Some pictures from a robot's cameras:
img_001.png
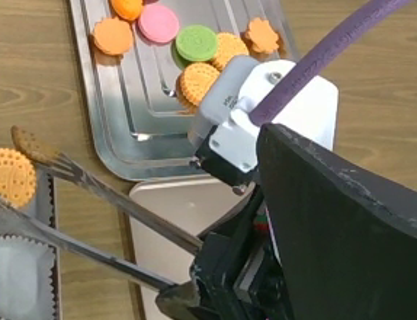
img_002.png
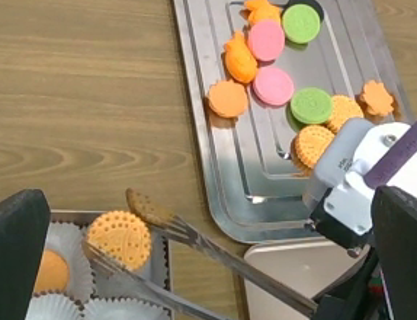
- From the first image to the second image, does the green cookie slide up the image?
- no
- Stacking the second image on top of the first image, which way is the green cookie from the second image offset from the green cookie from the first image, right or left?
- right
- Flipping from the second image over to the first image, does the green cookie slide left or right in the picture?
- left
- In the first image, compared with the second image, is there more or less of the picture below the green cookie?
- more
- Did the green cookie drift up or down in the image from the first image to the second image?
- down
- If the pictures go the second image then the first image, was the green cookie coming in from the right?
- yes
